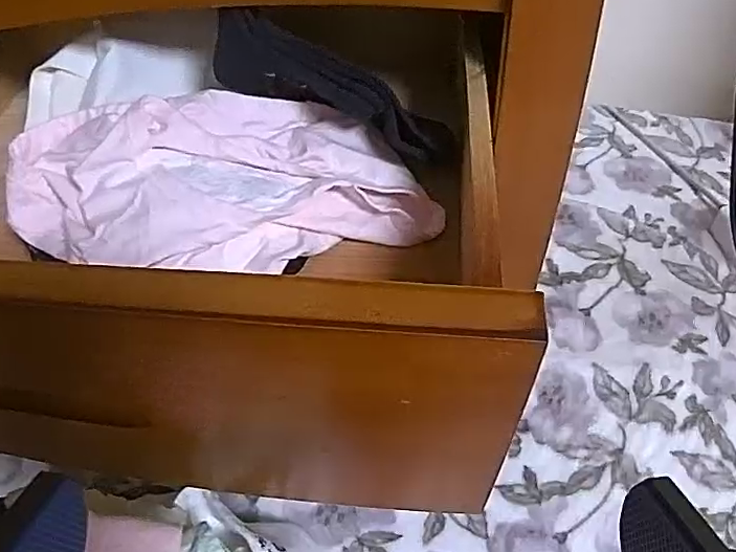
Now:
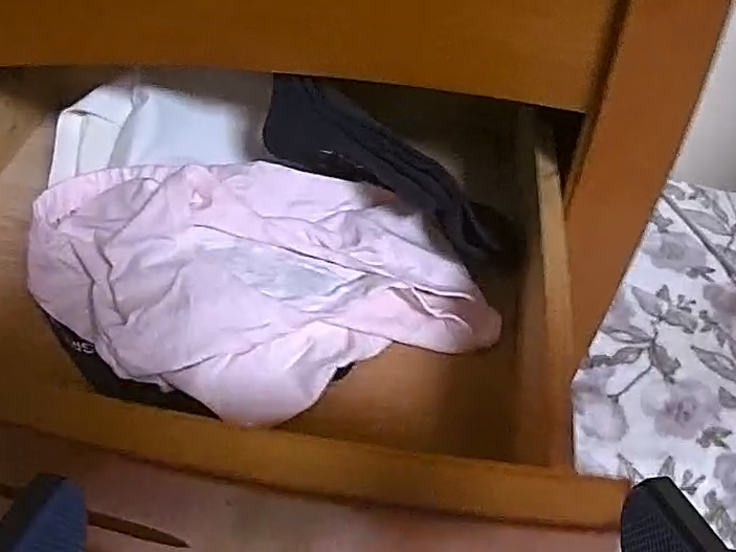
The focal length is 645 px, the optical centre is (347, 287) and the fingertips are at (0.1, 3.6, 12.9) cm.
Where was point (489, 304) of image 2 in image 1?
[432, 199]
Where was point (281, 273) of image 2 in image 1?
[234, 183]
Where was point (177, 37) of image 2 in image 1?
out of view
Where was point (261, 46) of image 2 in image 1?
out of view
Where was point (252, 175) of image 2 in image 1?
[205, 102]
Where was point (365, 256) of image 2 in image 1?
[313, 164]
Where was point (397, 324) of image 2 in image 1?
[344, 221]
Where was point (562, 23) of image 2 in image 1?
out of view
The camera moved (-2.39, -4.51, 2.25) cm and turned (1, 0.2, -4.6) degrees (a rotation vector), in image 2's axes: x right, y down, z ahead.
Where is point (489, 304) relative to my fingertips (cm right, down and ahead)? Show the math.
In image 1: (432, 199)
Lens distortion: small
Without the rotation = (432, 199) rotated by (-1, -0.2, 4.6) degrees = (436, 217)
Disparity in y = 217 - 304 = -87 px
Pixels from centre = 217 - 287 = -70 px
Depth = (focal length * move down - pixels from centre * move ahead) / disparity = (645 * (-4.51) - (-70) * 2.25) / (-87) = (-2908.95 - (-157.5)) / (-87) = -2751.45 / (-87) = 31.6 cm
Right of the camera = (x - centre x) * depth / focal length = (489 - 347) * 31.6 / 645 = 7.0 cm
Down from the camera = (y - centre y) * depth / focal length = (304 - 287) * 31.6 / 645 = 0.8 cm
From the fingertips = (right, down, depth) - fingertips = (7.0, 0.8, 31.6) - (0.1, 3.6, 12.9) = (6.9, -2.8, 18.7) cm
Would the fingertips close on that exact spot? no
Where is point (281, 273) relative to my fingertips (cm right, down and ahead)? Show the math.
In image 1: (234, 183)
Lens distortion: small
Without the rotation = (234, 183) rotated by (-1, -0.2, 4.6) degrees = (240, 186)
Disparity in y = 186 - 273 = -87 px
Pixels from centre = 186 - 287 = -101 px
Depth = (focal length * move down - pixels from centre * move ahead) / disparity = (645 * (-4.51) - (-101) * 2.25) / (-87) = (-2908.95 - (-227.25)) / (-87) = -2681.7 / (-87) = 30.8 cm
Right of the camera = (x - centre x) * depth / focal length = (281 - 347) * 30.8 / 645 = -3.2 cm
Down from the camera = (y - centre y) * depth / focal length = (273 - 287) * 30.8 / 645 = -0.7 cm
From the fingertips = (right, down, depth) - fingertips = (-3.2, -0.7, 30.8) - (0.1, 3.6, 12.9) = (-3.3, -4.3, 17.9) cm
Would the fingertips close on that exact spot? no
